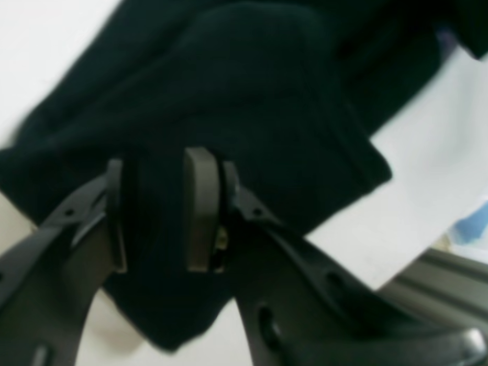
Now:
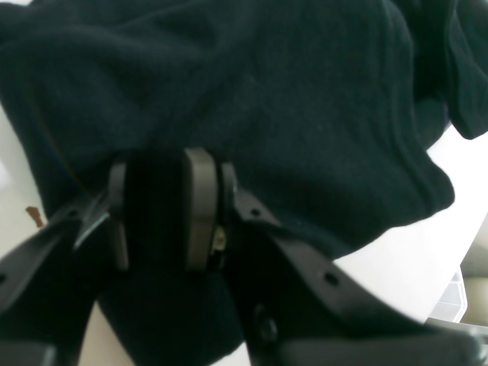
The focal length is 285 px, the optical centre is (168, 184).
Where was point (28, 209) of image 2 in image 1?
[24, 218]
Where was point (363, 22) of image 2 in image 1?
[242, 10]
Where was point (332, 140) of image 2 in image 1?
[226, 125]
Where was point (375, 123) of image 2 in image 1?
[271, 99]
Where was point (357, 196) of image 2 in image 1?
[251, 169]
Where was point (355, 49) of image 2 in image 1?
[239, 37]
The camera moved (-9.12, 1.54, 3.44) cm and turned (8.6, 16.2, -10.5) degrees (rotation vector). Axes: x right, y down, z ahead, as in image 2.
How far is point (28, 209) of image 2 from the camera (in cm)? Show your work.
Same point in image 1: (24, 218)
Lens distortion: small
Corrected for the turn = (24, 218) rotated by (-8.6, -16.2, 10.5) degrees = (-113, 233)
Parallax in x = -113 - 28 = -141 px
Pixels from centre = -113 - 168 = -281 px
Depth = (focal length * move right - pixels from centre * move ahead) / parallax = (285 * (-9.12) - (-281) * 3.44) / (-141) = (-2599.2 - (-966.64)) / (-141) = -1632.56 / (-141) = 11.6 cm
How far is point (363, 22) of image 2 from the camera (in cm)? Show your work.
Same point in image 1: (242, 10)
Lens distortion: small
Corrected for the turn = (242, 10) rotated by (-8.6, -16.2, 10.5) degrees = (181, 77)
Parallax in x = 181 - 363 = -182 px
Pixels from centre = 181 - 168 = 13 px
Depth = (focal length * move right - pixels from centre * move ahead) / parallax = (285 * (-9.12) - 13 * 3.44) / (-182) = (-2599.2 - 44.72) / (-182) = -2643.92 / (-182) = 14.5 cm
